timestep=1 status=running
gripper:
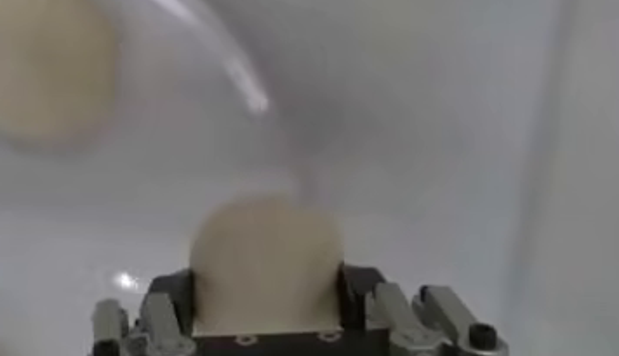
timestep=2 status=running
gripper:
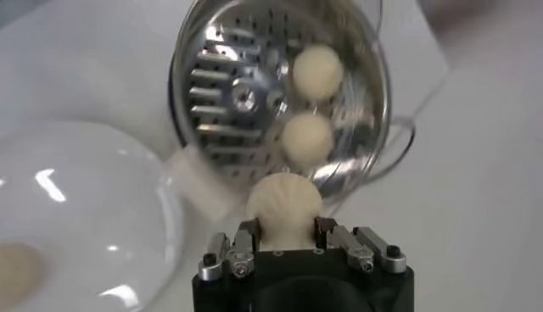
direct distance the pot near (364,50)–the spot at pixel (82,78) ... 42.7 cm
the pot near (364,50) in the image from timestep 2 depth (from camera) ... 40.8 cm
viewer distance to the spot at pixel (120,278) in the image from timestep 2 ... 44.8 cm
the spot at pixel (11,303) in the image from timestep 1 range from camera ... 26.3 cm
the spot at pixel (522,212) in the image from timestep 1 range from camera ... 37.7 cm
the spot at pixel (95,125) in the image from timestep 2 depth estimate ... 41.7 cm
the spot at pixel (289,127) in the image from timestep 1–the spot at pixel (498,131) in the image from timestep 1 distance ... 13.8 cm
